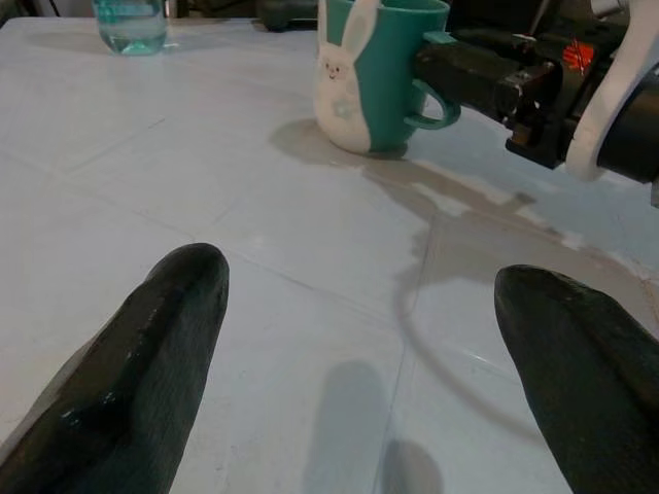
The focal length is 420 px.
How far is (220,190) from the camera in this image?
0.244m

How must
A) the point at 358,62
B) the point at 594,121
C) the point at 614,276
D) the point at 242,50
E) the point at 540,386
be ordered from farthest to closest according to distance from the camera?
the point at 242,50, the point at 358,62, the point at 614,276, the point at 594,121, the point at 540,386

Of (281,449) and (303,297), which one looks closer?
(281,449)

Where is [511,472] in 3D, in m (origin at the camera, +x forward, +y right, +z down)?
(0.130, 0.055, 0.071)

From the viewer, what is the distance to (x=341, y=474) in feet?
0.415

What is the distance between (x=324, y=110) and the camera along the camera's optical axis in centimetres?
28.1

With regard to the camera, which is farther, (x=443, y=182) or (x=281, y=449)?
(x=443, y=182)

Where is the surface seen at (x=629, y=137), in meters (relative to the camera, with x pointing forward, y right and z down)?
(0.168, 0.119, -0.044)

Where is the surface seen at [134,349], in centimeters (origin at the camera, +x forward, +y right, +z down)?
(6.1, -2.9, 1.5)

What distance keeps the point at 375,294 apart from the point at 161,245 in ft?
0.344

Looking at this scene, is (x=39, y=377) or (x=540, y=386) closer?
(x=540, y=386)

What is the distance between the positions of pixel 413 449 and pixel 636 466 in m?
0.084

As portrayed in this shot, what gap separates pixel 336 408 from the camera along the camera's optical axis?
0.144m

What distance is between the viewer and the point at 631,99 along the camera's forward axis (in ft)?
0.546

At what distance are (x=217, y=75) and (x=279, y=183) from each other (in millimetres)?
215

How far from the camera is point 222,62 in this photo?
44.2 cm

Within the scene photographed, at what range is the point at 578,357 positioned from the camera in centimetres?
7.1

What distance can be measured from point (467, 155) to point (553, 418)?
0.828 feet

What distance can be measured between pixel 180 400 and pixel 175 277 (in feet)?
0.073

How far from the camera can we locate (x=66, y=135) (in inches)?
11.24

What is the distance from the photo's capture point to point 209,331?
3.52 inches

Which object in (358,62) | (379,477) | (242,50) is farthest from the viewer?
(242,50)
